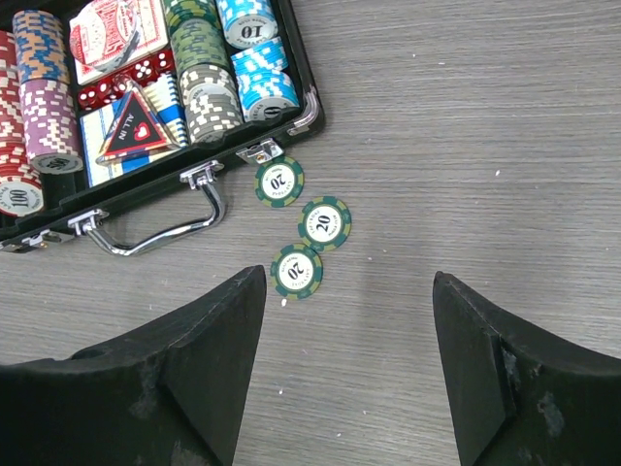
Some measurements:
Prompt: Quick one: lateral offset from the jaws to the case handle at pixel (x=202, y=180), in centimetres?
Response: left by 10.7 cm

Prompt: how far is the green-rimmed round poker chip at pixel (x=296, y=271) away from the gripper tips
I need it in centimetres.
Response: ~15.8 cm

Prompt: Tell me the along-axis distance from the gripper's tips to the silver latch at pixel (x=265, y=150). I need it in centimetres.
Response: ~15.0 cm

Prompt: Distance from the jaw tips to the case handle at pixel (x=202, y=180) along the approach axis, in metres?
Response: ~0.139 m

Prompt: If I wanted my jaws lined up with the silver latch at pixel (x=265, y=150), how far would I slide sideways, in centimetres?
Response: left by 6.0 cm

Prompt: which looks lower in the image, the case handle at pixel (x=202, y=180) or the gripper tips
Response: the gripper tips

